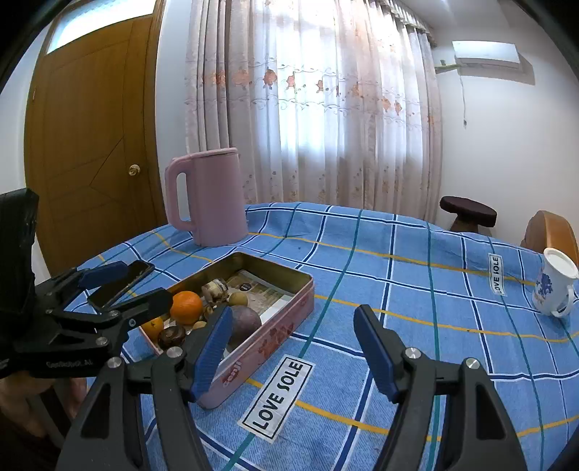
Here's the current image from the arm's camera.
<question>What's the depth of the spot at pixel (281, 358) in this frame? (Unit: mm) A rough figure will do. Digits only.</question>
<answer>219</answer>
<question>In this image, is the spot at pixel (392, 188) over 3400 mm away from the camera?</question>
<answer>no</answer>
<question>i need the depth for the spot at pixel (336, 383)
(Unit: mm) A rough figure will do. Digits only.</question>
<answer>187</answer>
